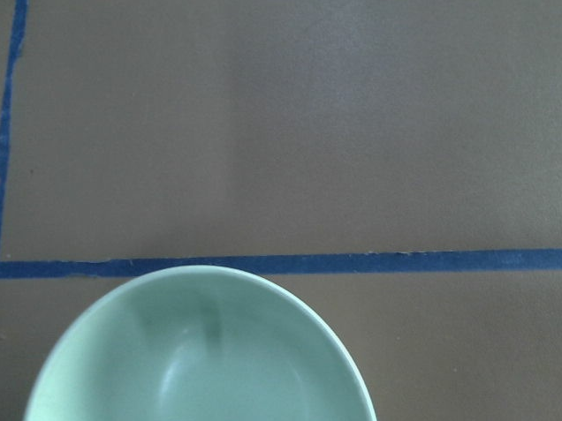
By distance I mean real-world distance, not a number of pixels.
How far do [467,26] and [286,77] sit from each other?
0.333 ft

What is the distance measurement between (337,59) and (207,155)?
0.091m

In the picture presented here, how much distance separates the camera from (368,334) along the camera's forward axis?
0.664 ft

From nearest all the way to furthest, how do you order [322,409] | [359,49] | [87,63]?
[322,409] < [359,49] < [87,63]

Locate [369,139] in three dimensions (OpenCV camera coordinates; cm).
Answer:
(4.7, -3.8, 21.8)

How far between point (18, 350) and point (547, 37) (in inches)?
13.07

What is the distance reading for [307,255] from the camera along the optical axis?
21.3 centimetres

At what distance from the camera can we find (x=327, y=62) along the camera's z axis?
22.9 centimetres

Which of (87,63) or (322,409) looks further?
(87,63)

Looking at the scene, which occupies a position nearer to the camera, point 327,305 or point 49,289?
point 327,305

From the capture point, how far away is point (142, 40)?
24.7 centimetres

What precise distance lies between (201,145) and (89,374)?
127 millimetres

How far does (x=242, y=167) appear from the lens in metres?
0.225

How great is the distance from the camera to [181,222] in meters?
0.224

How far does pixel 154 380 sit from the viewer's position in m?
0.197

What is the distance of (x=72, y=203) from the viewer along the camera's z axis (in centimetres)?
23.5

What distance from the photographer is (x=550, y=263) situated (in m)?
0.197

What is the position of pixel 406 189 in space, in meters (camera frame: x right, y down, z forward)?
(0.065, -0.011, 0.212)

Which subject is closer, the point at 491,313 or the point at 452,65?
the point at 491,313

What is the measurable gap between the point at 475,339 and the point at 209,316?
12.8 cm

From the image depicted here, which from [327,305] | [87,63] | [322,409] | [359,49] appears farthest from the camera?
[87,63]

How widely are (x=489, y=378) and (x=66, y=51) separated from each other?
29.8 centimetres

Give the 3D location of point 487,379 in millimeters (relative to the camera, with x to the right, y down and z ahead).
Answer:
(97, 80, 192)
